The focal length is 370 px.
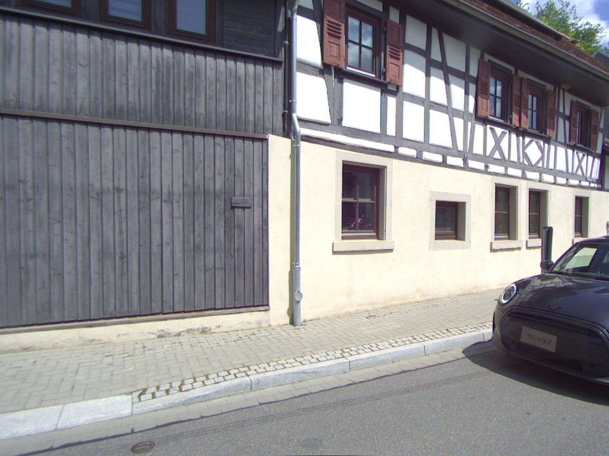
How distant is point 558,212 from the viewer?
983 centimetres

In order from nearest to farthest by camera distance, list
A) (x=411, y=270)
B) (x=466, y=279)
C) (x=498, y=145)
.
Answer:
(x=411, y=270) → (x=466, y=279) → (x=498, y=145)

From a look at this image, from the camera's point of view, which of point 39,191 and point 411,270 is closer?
point 39,191

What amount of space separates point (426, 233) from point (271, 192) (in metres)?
3.23

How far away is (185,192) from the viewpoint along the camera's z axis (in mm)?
4839

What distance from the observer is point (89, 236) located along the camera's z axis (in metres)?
4.48

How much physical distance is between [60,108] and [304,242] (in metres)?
3.32

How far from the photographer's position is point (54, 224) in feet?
14.3

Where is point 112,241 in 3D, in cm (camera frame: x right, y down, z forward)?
(-226, 15, 457)

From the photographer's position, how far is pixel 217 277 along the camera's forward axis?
4990mm

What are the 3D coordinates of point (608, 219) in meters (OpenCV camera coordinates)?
(10.18, -0.28, 11.92)

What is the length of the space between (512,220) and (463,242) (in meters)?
2.18

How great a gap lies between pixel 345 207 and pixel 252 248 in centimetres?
578

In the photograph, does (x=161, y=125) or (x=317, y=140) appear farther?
(x=317, y=140)

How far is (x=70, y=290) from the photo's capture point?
4449 mm

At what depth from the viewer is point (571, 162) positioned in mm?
10558

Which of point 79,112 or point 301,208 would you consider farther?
point 301,208

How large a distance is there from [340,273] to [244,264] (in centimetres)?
157

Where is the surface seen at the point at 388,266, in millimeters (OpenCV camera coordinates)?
(1448, 639, 6372)

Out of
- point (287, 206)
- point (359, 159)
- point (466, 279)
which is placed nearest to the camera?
point (287, 206)

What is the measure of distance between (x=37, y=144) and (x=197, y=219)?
1.81 metres

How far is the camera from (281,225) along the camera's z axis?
5310 mm

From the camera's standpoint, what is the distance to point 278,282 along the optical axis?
525 cm
